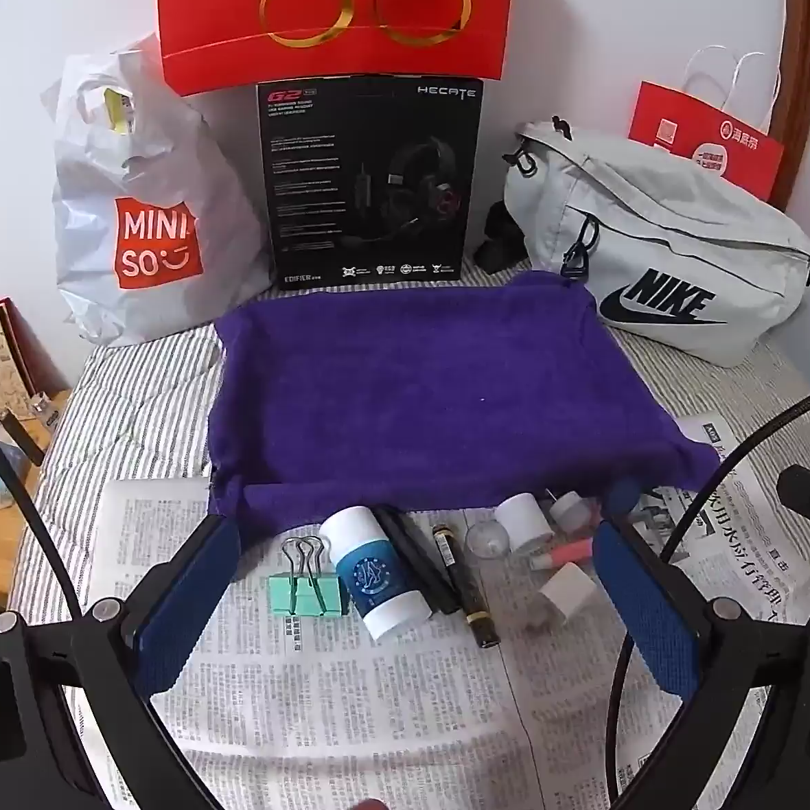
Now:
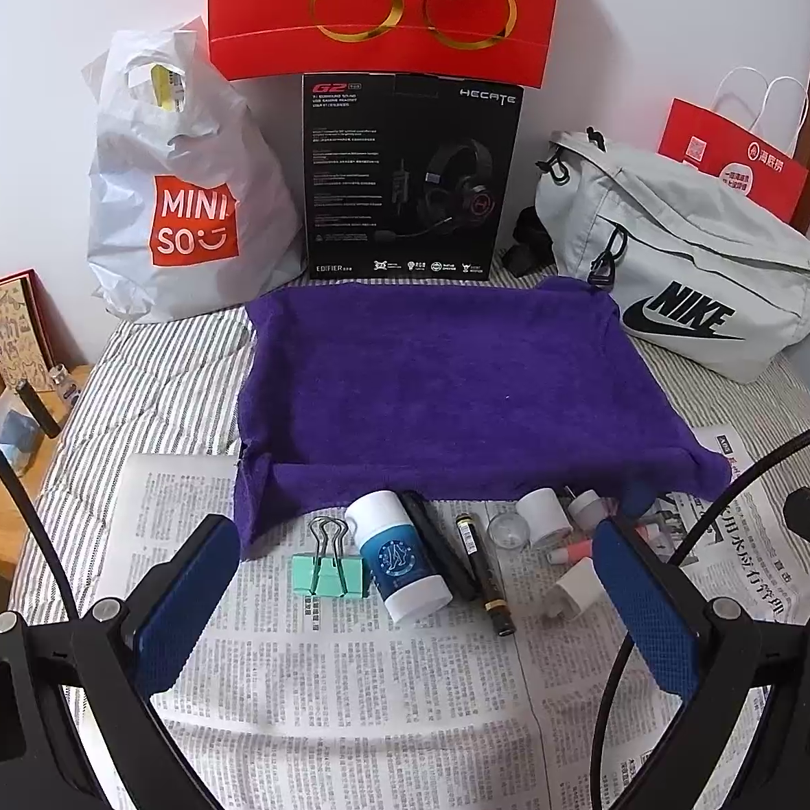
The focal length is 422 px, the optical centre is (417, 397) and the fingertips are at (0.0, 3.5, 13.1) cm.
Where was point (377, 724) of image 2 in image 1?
[364, 742]
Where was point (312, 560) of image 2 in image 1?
[288, 581]
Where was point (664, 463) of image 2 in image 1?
[649, 457]
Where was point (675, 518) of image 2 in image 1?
[663, 513]
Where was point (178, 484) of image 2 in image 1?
[155, 510]
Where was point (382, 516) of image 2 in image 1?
[356, 533]
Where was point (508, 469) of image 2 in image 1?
[489, 474]
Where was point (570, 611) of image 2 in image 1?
[556, 619]
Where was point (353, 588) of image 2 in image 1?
[332, 607]
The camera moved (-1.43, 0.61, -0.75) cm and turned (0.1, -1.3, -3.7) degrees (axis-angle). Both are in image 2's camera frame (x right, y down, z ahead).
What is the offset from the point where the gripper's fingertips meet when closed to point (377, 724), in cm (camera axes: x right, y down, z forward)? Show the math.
Match in image 1: (364, 742)
Lens distortion: too large to triangulate
Estimated depth ~ 17.4 cm
Right of the camera ~ -2.1 cm
Down from the camera ~ 17.4 cm
From the fingertips = (right, down, depth) - fingertips = (-2.1, 17.4, 17.4) - (0.0, 3.5, 13.1) = (-2.1, 13.9, 4.3) cm
Between the fingers? no
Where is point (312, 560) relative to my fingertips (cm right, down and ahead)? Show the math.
Match in image 1: (288, 581)
Lens distortion: too large to triangulate
Estimated depth ~ 22.5 cm
Right of the camera ~ -6.1 cm
Down from the camera ~ 9.4 cm
From the fingertips = (right, down, depth) - fingertips = (-6.1, 9.4, 22.5) - (0.0, 3.5, 13.1) = (-6.1, 5.9, 9.4) cm
Between the fingers? no
